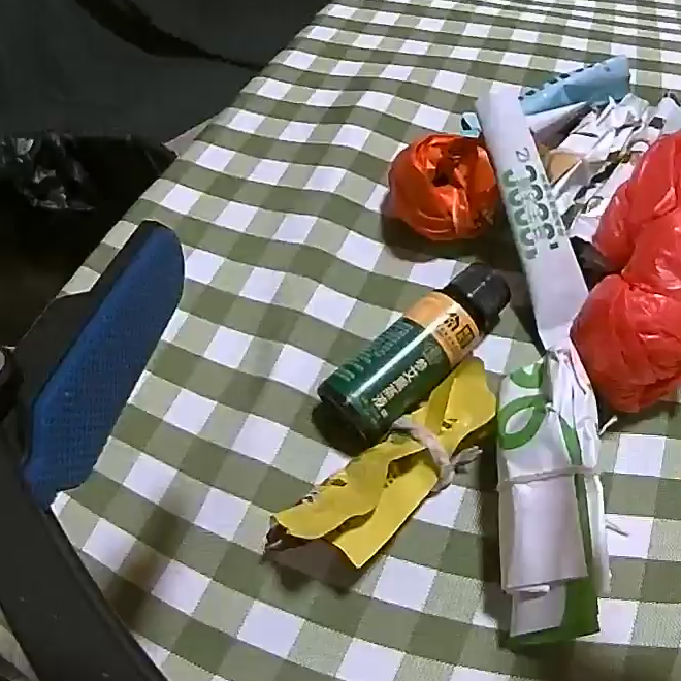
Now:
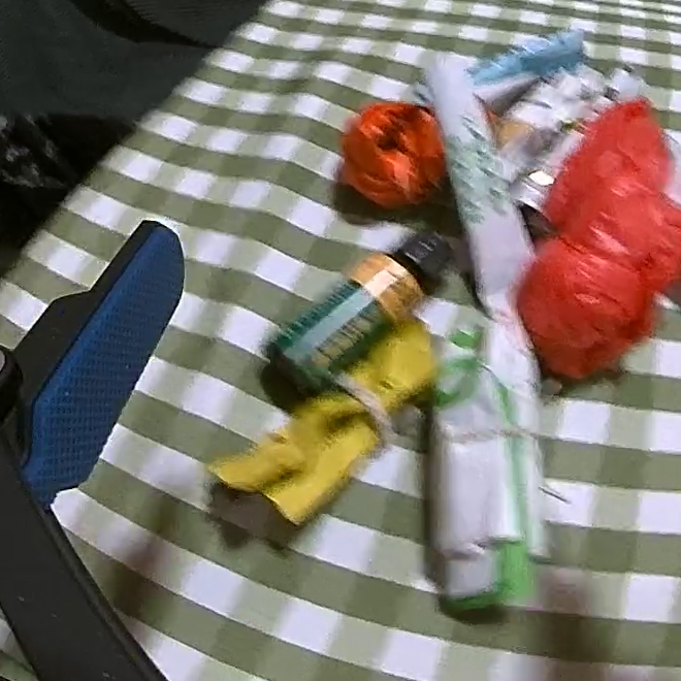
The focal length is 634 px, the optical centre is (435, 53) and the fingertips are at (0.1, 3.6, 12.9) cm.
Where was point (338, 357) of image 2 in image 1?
[396, 397]
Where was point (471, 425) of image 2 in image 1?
[537, 466]
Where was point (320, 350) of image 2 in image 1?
[377, 390]
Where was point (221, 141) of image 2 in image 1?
[262, 172]
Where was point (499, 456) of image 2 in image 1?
[565, 496]
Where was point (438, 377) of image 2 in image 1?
[501, 417]
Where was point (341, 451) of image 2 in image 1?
[401, 493]
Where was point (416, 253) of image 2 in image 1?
[470, 288]
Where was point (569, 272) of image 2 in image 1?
[631, 310]
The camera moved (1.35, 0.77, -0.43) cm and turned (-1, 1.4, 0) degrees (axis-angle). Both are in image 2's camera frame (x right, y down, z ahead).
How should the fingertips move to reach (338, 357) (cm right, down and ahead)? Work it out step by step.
In image 1: (396, 397)
Lens distortion: too large to triangulate
Depth by eye ≈ 17.0 cm
Right of the camera ≈ -2.8 cm
Down from the camera ≈ 9.0 cm
Offset = (right, down, depth) - fingertips = (-2.8, 9.0, 17.0) - (0.1, 3.6, 12.9) = (-2.9, 5.4, 4.1) cm
Between the fingers? no
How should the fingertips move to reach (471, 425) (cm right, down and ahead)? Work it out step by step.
In image 1: (537, 466)
Lens distortion: too large to triangulate
Depth by eye ≈ 14.1 cm
Right of the camera ≈ 0.9 cm
Down from the camera ≈ 9.5 cm
Offset = (right, down, depth) - fingertips = (0.9, 9.5, 14.1) - (0.1, 3.6, 12.9) = (0.8, 5.9, 1.2) cm
Between the fingers? no
